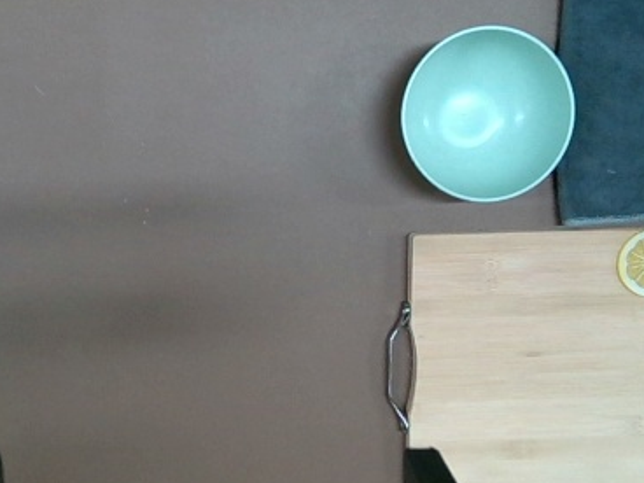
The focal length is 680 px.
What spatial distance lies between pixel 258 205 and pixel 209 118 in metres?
0.084

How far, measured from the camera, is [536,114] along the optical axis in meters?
0.559

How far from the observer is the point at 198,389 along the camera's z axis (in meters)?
0.594

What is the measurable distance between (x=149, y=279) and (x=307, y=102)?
20.1 cm

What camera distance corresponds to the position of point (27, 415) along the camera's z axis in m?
0.581

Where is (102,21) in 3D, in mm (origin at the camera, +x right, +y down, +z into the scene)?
(-180, -180, 533)

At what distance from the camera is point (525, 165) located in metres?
0.558

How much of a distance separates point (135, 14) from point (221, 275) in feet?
0.752

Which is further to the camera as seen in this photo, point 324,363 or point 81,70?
point 324,363

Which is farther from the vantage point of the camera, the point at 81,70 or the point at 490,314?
the point at 490,314

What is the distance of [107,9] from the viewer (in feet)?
1.746

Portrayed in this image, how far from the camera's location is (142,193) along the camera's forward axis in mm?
560

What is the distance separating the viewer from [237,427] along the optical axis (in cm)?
60.3

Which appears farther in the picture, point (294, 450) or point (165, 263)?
point (294, 450)

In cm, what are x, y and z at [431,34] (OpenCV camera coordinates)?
(8.9, -17.2, 56.5)

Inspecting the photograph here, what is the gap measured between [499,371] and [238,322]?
0.230 m

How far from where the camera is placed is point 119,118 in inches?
21.57

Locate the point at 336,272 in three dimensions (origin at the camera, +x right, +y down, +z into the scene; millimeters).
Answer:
(11, 26, 590)

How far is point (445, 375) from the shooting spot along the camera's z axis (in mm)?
604

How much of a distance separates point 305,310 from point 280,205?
94 millimetres

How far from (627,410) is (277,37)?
444 millimetres
